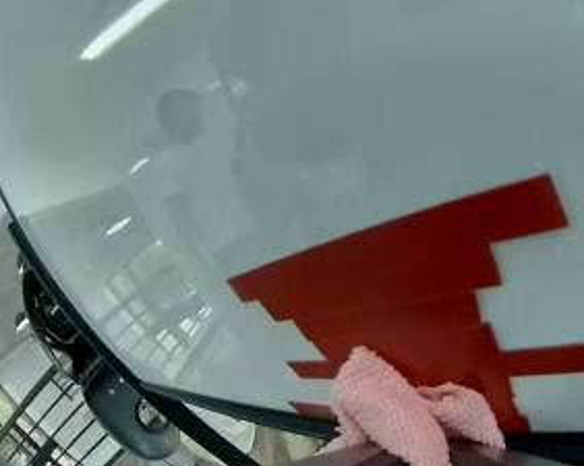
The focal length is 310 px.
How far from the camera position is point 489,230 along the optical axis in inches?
2.01

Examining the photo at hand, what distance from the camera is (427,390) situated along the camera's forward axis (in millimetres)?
90

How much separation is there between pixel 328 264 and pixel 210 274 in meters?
0.061

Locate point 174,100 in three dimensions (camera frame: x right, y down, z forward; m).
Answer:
(-0.034, -0.037, 0.092)

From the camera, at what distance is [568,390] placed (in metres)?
0.052

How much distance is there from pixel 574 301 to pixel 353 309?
0.059m

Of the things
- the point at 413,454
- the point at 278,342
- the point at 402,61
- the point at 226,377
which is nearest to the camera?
the point at 402,61

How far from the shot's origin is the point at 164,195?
0.120 m

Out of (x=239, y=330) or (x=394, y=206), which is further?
(x=239, y=330)

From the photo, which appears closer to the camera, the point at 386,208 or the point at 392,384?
the point at 386,208

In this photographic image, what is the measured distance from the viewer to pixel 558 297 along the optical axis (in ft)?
0.151

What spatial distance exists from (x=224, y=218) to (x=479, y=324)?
8.0 cm

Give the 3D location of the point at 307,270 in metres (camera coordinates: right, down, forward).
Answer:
(0.004, 0.010, 0.090)

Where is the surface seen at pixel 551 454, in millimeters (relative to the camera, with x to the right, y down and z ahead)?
(84, 78, 65)

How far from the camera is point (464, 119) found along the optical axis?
4.6cm

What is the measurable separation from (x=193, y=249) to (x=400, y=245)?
0.085m

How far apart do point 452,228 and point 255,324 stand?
9.3cm

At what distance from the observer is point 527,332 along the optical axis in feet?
0.178

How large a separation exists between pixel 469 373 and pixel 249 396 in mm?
149

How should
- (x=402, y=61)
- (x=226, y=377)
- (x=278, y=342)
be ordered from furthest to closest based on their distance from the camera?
(x=226, y=377) > (x=278, y=342) > (x=402, y=61)

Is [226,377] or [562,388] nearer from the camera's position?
[562,388]

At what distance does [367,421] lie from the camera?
0.087 m

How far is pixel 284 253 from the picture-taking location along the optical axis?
93 mm
